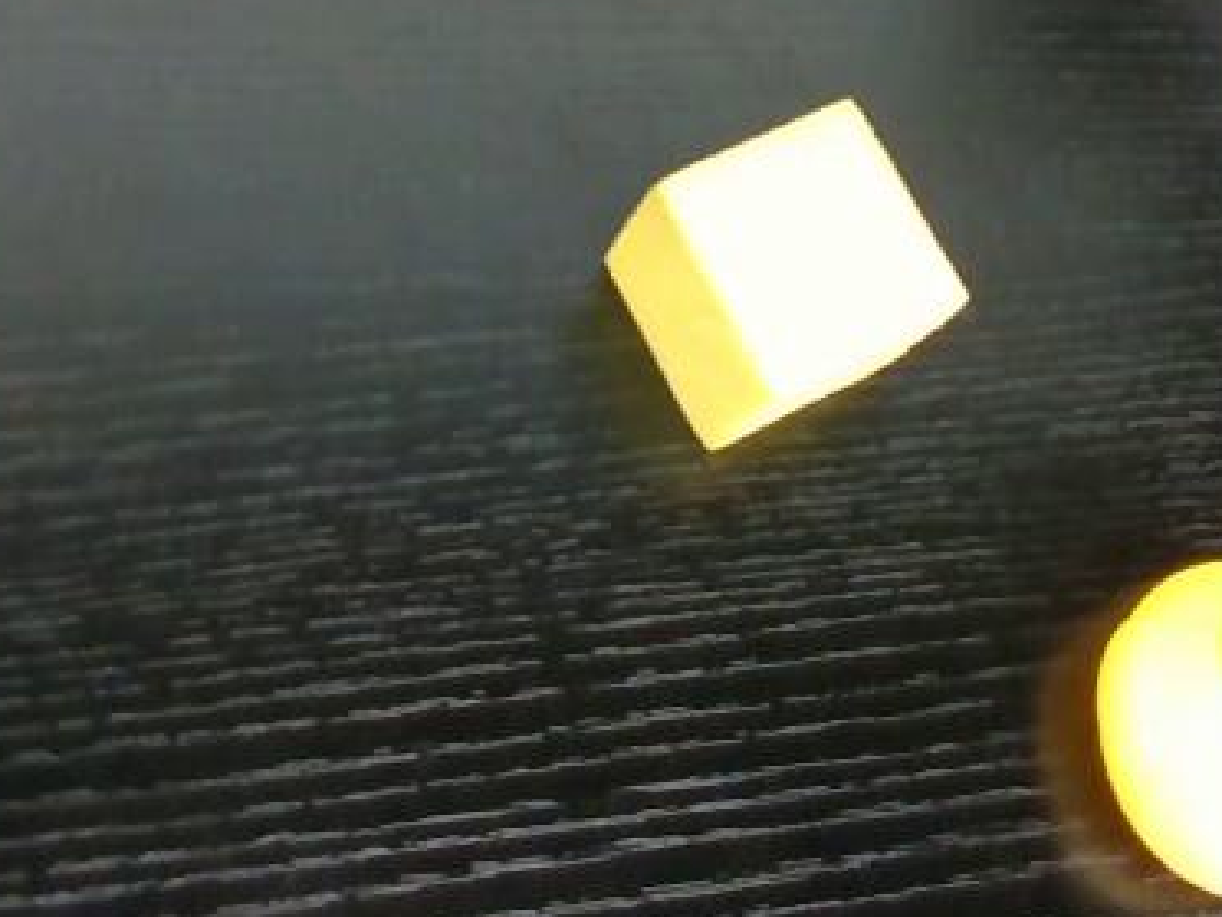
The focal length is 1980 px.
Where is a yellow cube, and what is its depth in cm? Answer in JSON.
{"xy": [790, 271], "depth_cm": 29.6}
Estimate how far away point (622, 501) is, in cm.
31.2
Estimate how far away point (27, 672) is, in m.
0.279
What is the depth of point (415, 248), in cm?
32.0
